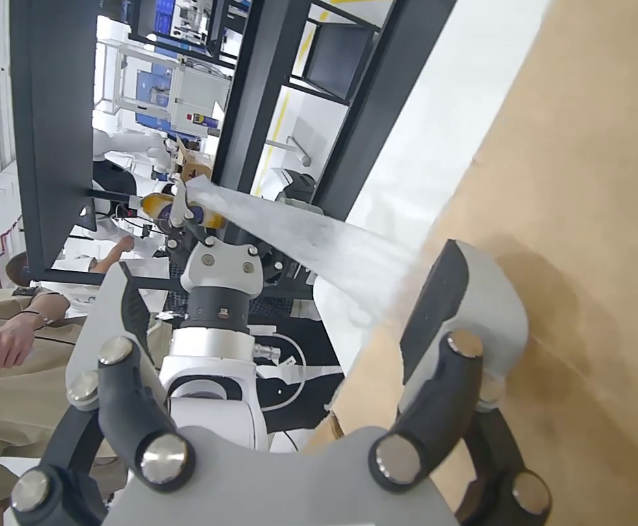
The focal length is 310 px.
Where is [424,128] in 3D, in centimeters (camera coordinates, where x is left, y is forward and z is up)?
(-12.4, 36.0, 15.2)

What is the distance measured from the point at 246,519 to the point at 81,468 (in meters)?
0.05

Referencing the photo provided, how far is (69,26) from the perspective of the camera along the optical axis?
43.0 centimetres

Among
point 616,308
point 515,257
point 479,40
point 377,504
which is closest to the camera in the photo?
point 377,504

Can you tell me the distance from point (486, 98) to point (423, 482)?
1.087ft

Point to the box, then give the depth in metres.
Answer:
[604,148], 0.085 metres

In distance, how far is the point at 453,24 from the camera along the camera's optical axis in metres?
0.33

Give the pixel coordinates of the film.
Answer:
[306,232]

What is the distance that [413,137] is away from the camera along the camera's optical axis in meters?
0.38

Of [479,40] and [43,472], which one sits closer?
[43,472]

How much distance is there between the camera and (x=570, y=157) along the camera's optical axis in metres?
0.09

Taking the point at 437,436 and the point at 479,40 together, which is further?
the point at 479,40

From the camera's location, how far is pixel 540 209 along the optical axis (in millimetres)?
102

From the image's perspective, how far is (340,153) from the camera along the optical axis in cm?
89.4

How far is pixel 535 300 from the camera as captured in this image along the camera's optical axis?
104mm

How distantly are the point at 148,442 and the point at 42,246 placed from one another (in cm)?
62.5

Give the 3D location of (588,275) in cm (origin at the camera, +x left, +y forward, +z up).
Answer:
(-7.6, 9.1, -0.4)

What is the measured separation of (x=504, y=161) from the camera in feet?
0.37

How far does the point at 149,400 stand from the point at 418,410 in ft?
0.20
